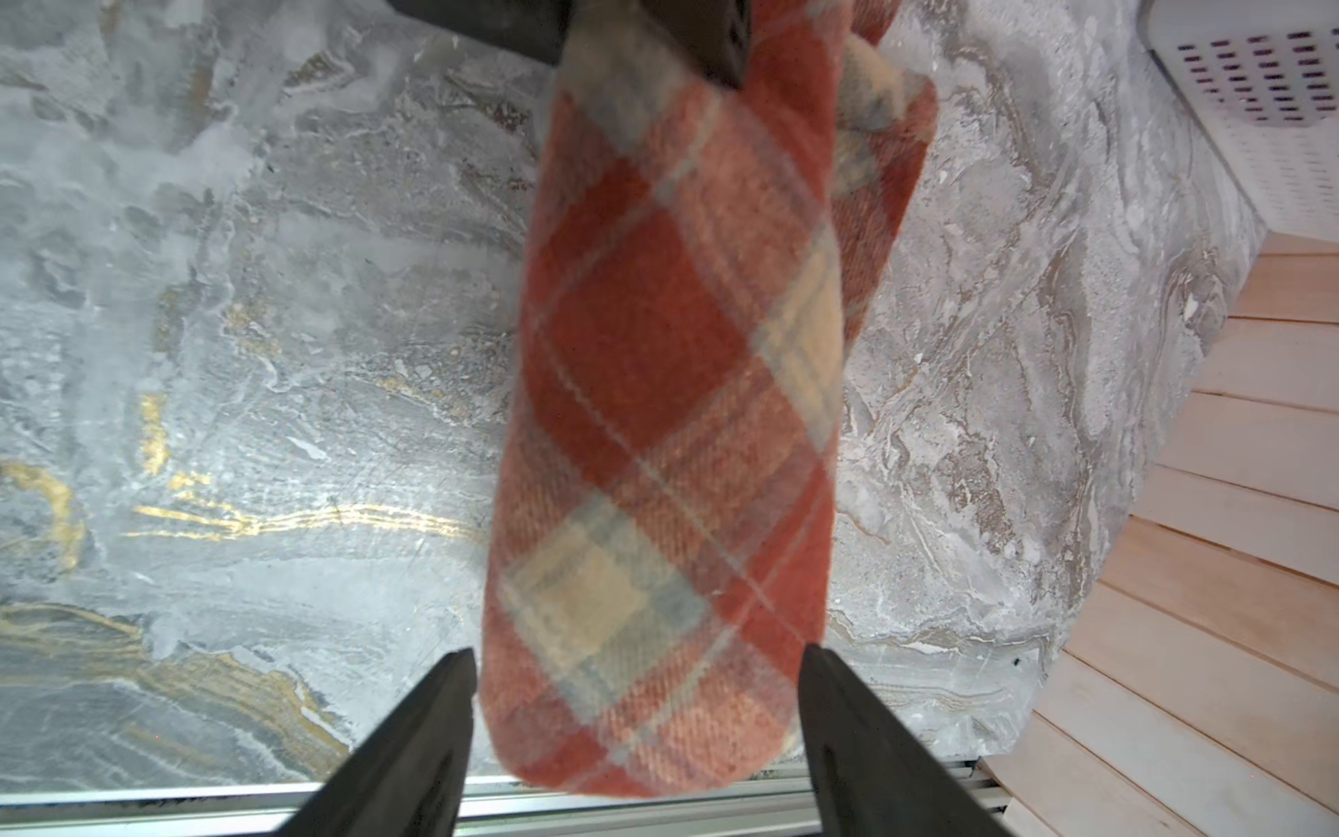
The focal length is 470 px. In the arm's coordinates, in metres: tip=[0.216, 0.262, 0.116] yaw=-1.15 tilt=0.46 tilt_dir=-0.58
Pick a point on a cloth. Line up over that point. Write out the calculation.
Cloth: at (685, 556)
Going straight down, the gripper lands at: (610, 603)
Gap right in the image ≈ 0.020 m
Gap up in the image ≈ 0.011 m
Image right, in the arm's axes = (cos(yaw), sin(yaw)) = (cos(-1.15), sin(-1.15)) = (0.408, -0.913)
Image up, in the arm's axes = (-sin(yaw), cos(yaw)) = (0.913, 0.408)
Move = gap right × image right + gap up × image up = 0.020 × (0.408, -0.913) + 0.011 × (0.913, 0.408) = (0.018, -0.014) m
New position = tip + move = (0.216, 0.262) + (0.018, -0.014) = (0.234, 0.248) m
Distance to move = √(0.018² + (-0.014)²) = 0.023 m
Already lined up (within 0.02 m)? 0.023 ≥ 0.02, so no
